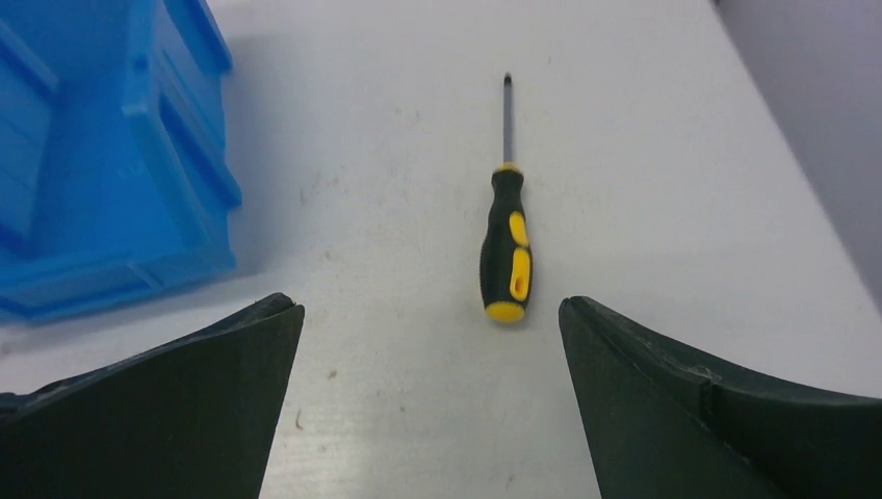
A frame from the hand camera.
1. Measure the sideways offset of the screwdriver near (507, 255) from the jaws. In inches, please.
1.6 in to the right, approximately.
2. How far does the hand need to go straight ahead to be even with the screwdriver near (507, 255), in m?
It's 0.074 m.
